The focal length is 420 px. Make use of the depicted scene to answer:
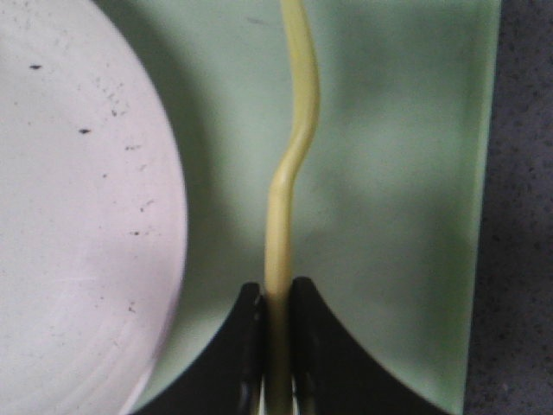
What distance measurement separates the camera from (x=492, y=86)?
0.146 metres

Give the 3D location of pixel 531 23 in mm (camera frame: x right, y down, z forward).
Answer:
(93, -63, 154)

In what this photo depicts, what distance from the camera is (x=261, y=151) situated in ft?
0.507

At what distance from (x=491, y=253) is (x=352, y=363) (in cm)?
10.3

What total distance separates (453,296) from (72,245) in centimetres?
13.7

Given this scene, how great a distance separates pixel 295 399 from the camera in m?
0.108

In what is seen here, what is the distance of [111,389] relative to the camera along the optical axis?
0.465 feet

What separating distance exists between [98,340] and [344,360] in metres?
0.111

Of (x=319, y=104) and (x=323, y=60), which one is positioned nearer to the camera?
(x=319, y=104)

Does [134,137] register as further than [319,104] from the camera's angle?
Yes

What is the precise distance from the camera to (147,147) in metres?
0.149

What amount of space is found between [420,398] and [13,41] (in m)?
0.166

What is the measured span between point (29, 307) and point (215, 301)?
67 mm

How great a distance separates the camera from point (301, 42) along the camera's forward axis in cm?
12.6

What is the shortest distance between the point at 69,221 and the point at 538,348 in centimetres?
17.4

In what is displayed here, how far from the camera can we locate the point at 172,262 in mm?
137

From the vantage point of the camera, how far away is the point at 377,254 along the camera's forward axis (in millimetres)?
153

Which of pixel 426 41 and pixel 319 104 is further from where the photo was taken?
pixel 426 41

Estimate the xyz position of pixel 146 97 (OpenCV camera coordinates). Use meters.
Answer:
(-0.041, -0.032, 0.136)

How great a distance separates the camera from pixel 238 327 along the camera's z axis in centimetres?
8.9

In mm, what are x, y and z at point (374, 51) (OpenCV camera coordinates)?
(36, -52, 154)
